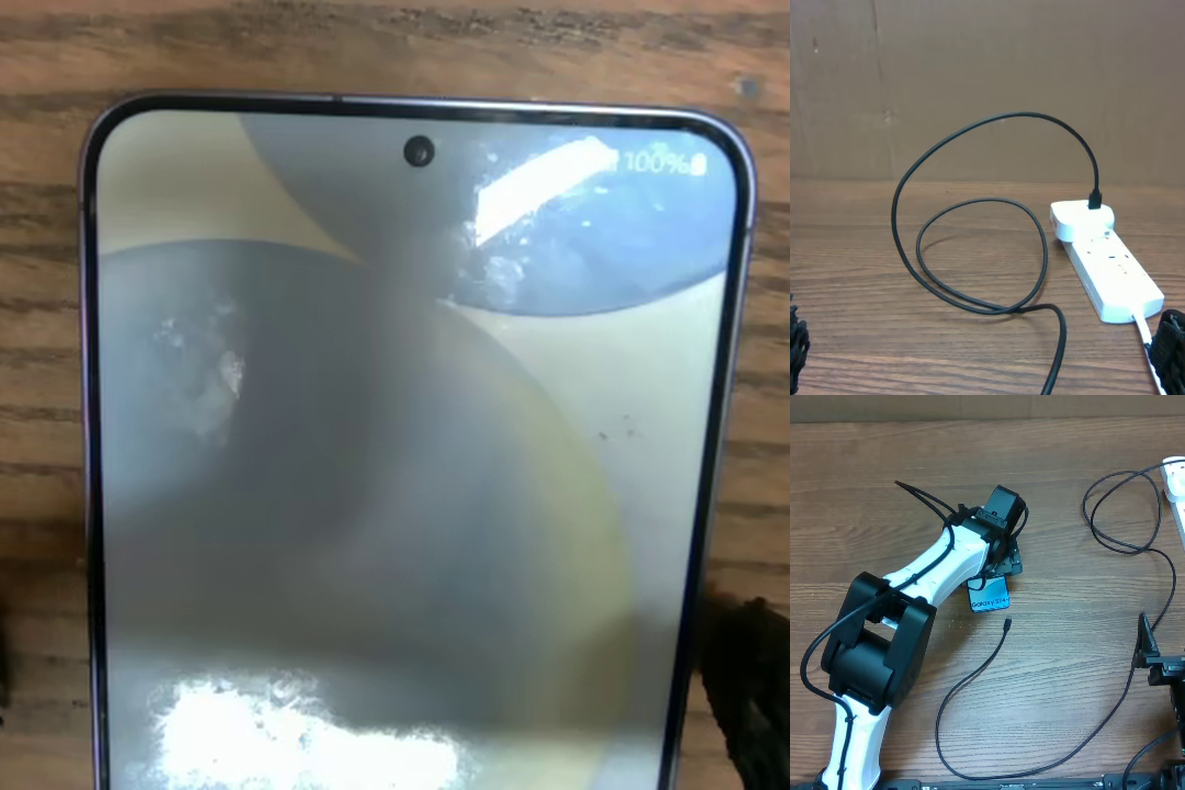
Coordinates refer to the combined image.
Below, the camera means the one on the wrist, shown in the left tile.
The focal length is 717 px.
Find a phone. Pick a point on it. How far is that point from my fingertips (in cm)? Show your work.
Where the fingertips would meet: at (330, 649), depth ~ 9.5 cm
Phone: at (415, 440), depth ~ 8.5 cm
Ahead = object depth - fingertip depth = 8.5 - 9.5 = -1.0 cm
Right of the fingertips ~ 1.0 cm
Down from the fingertips ~ -2.9 cm
Total distance = sqrt(ahead**2 + right**2 + down**2) = sqrt((-1.0)**2 + 1.0**2 + (-2.9)**2) = 3.2 cm
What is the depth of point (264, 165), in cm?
7.9
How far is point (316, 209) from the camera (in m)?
0.08
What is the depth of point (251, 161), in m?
0.08
